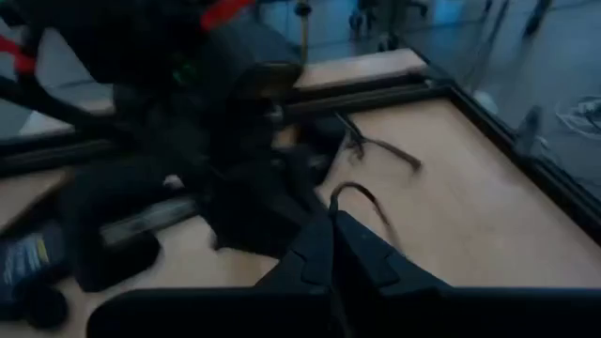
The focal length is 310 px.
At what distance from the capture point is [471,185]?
37.7 cm

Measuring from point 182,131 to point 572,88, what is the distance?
254.9 cm

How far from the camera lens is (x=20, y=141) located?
18.02 inches

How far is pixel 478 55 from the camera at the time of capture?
2319 mm

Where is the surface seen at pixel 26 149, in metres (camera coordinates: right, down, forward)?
(-0.415, -0.031, 0.452)

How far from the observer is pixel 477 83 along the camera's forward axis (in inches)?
80.57

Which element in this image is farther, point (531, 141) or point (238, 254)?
point (531, 141)

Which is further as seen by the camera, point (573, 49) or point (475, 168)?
point (573, 49)

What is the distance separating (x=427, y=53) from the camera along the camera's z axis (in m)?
2.38

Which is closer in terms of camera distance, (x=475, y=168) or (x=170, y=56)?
(x=170, y=56)

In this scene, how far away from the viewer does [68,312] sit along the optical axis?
0.962 feet

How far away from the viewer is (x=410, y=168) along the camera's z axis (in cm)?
40.3

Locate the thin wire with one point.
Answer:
[370,195]

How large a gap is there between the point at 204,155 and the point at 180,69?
53 millimetres

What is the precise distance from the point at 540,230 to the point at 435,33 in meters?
2.79

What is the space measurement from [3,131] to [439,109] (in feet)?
2.29

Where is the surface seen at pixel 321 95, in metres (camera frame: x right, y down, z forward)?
(0.031, -0.126, 0.512)

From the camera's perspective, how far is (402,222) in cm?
34.6
